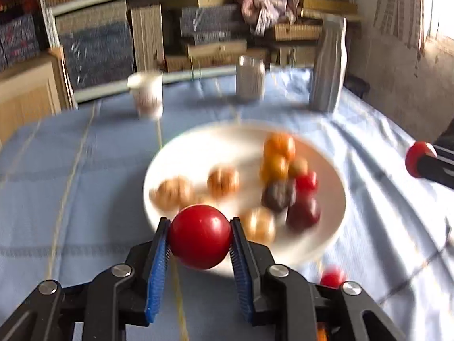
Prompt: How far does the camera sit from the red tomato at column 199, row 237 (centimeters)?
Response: roughly 10.0 centimeters

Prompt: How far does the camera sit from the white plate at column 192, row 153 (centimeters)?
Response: roughly 36.3 centimeters

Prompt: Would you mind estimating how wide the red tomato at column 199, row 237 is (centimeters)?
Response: roughly 2.8 centimeters

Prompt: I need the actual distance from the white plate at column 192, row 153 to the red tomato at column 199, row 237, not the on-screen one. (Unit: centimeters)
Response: roughly 26.8 centimeters

